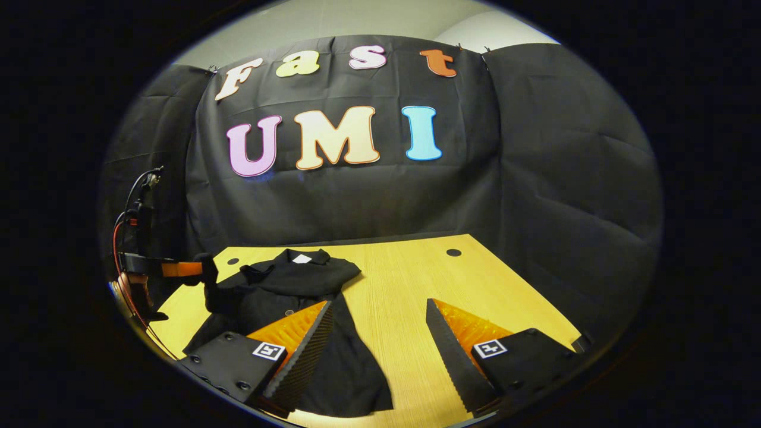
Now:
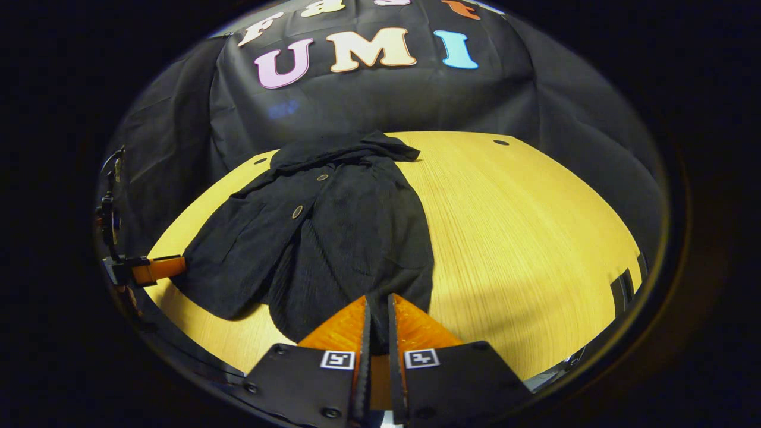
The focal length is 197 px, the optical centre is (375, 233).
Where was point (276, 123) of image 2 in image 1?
[247, 218]
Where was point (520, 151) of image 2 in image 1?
[470, 266]
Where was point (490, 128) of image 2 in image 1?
[449, 223]
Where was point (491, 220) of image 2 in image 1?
[415, 375]
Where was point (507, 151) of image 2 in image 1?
[456, 268]
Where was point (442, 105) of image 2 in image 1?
[402, 207]
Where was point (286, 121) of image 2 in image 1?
[255, 217]
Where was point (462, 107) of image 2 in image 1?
[422, 206]
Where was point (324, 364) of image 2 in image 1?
on the gripper
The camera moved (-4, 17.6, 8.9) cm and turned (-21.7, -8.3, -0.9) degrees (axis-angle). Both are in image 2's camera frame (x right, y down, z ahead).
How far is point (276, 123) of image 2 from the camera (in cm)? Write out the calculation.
Same point in image 1: (247, 218)
Lens distortion: too large to triangulate
Depth ≈ 68.4 cm
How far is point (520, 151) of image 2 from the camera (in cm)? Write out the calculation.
Same point in image 1: (470, 266)
Lens distortion: too large to triangulate
Depth ≈ 38.6 cm
